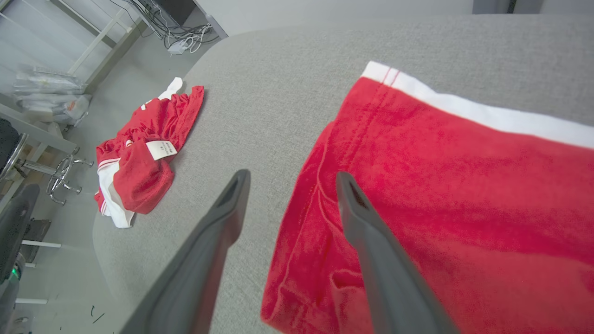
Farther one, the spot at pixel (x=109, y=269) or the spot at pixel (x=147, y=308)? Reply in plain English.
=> My answer is the spot at pixel (x=109, y=269).
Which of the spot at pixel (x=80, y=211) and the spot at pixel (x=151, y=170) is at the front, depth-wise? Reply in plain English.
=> The spot at pixel (x=151, y=170), I think.
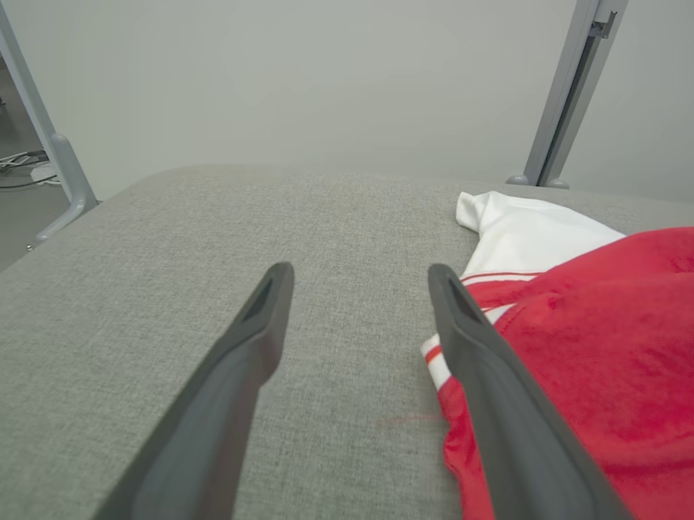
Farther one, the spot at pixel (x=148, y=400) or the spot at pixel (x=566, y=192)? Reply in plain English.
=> My answer is the spot at pixel (x=566, y=192).
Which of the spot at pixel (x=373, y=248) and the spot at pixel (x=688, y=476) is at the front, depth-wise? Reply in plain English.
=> The spot at pixel (x=688, y=476), I think.
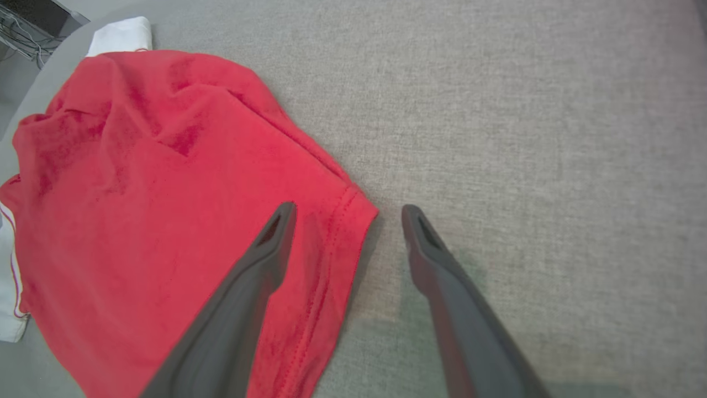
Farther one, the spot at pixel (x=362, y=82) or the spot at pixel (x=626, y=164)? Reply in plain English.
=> My answer is the spot at pixel (x=362, y=82).
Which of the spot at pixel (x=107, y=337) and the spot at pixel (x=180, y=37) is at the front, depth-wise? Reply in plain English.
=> The spot at pixel (x=107, y=337), I think.
